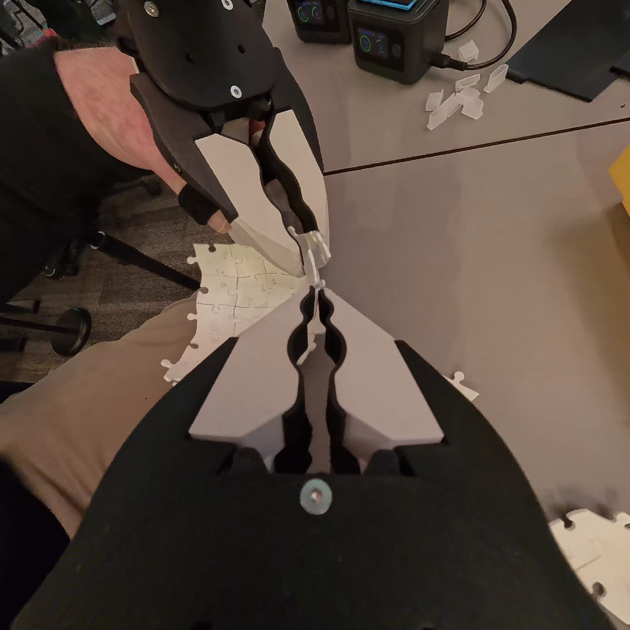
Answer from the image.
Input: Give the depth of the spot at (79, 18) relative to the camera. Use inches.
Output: 72.7 in
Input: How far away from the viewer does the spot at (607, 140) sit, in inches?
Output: 6.9 in
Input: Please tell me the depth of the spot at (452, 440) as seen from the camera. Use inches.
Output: 2.5 in
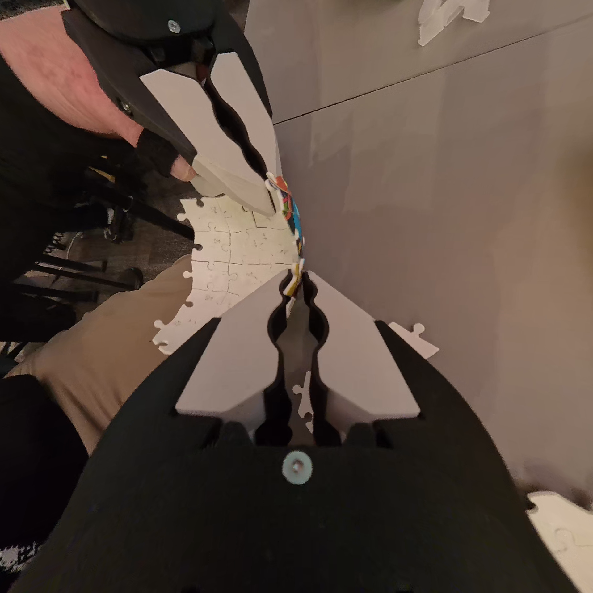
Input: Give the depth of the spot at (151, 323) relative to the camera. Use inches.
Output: 12.4 in
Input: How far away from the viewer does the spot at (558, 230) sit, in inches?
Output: 4.8 in
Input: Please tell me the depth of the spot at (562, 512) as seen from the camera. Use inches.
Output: 3.9 in
